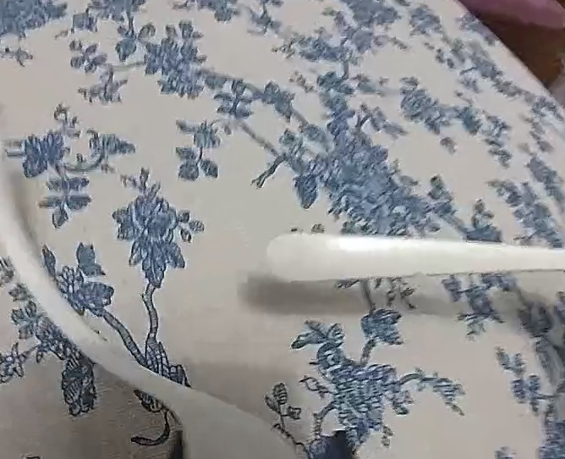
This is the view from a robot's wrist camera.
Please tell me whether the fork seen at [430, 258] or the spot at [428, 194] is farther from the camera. spot at [428, 194]
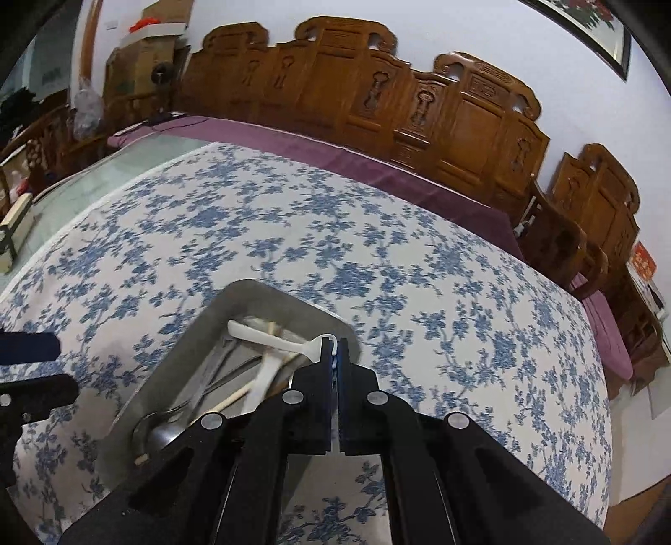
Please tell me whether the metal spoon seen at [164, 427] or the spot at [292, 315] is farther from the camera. spot at [292, 315]
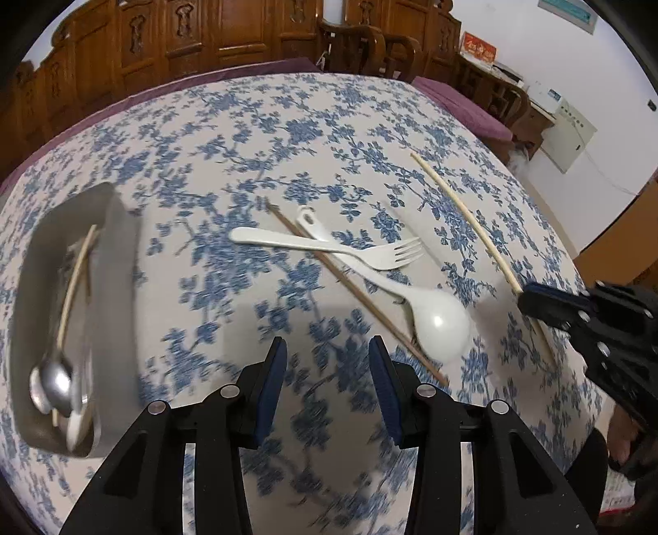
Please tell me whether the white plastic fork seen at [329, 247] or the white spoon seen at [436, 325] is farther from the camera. white plastic fork
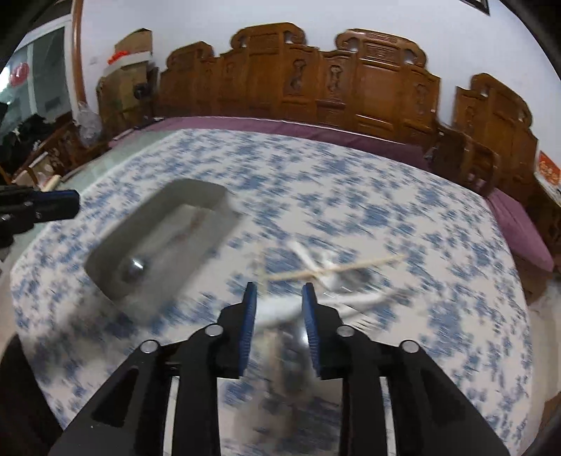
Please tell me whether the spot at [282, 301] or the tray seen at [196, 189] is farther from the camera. tray seen at [196, 189]
